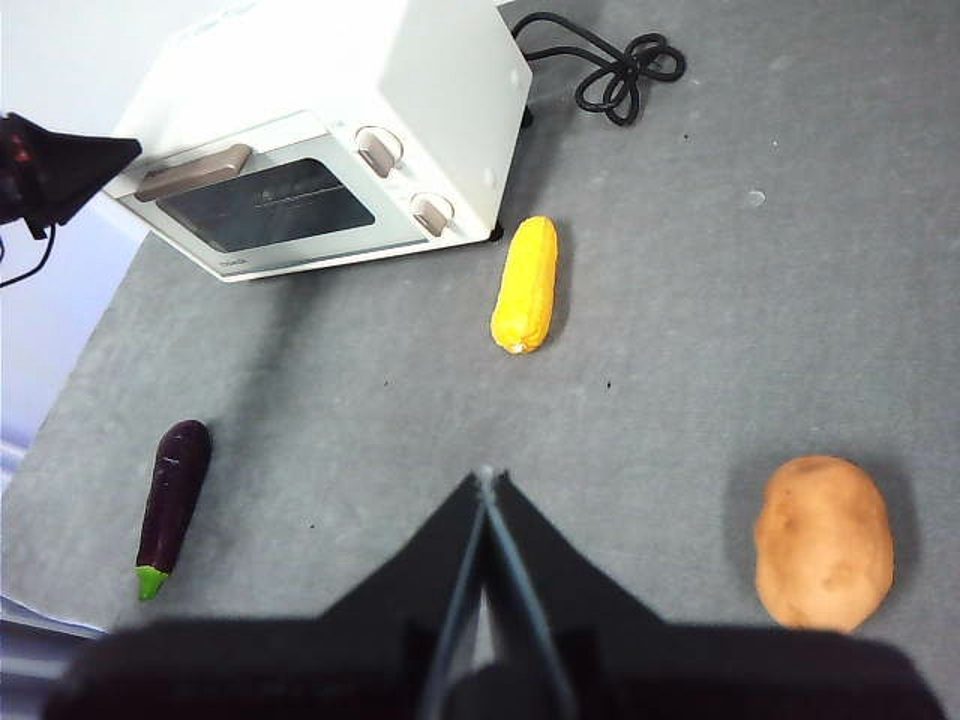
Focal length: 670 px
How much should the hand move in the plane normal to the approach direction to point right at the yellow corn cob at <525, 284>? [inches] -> Right by 1.1 in and down by 2.6 in
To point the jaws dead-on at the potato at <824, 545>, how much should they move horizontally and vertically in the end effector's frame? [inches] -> Right by 6.3 in and down by 5.1 in
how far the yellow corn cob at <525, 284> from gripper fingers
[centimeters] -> 40.8 cm
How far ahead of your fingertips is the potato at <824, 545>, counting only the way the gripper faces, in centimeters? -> 15.5 cm
